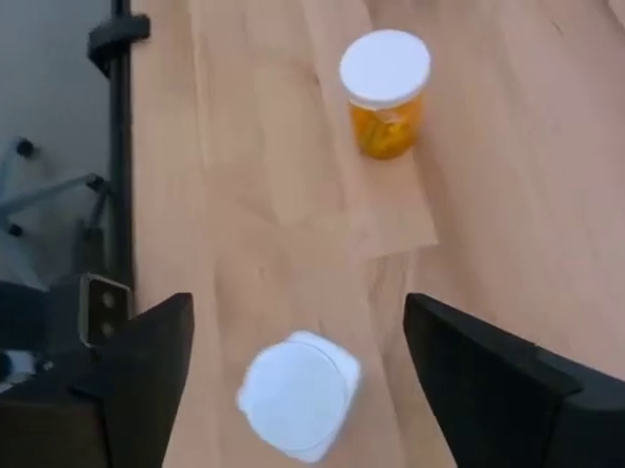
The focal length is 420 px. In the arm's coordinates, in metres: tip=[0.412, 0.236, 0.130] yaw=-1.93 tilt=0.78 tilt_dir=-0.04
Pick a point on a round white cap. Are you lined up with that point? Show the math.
Round white cap: at (294, 391)
Spot straight below the gripper: (341, 346)
Error right in the image: about -0.015 m
Error up in the image: about -0.019 m
Image right, in the arm's axes = (cos(yaw), sin(yaw)) = (cos(-1.93), sin(-1.93)) = (-0.352, -0.936)
Image up, in the arm's axes = (-sin(yaw), cos(yaw)) = (0.936, -0.352)
Move = error right * image right + error up * image up = -0.015 * (-0.352, -0.936) + (-0.019) * (0.936, -0.352) = (-0.013, 0.021) m
Goal = tip + move = (0.412, 0.236) + (-0.013, 0.021) = (0.399, 0.257) m
Length of the move = sqrt((-0.013)^2 + 0.021^2) = 0.025 m
Lined up (within 0.02 m)? 0.025 >= 0.02, so no
